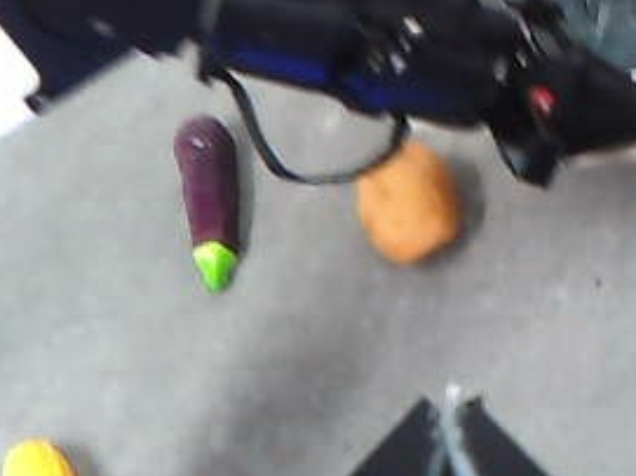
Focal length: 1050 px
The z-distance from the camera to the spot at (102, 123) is 962 millimetres.
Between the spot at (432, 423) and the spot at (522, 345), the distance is 476 millimetres.
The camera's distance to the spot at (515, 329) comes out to 593 millimetres.
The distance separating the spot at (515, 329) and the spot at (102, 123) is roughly 499 millimetres.
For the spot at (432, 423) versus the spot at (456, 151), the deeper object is the spot at (456, 151).
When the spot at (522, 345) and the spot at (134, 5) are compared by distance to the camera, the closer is the spot at (134, 5).
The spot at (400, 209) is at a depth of 630 millimetres.
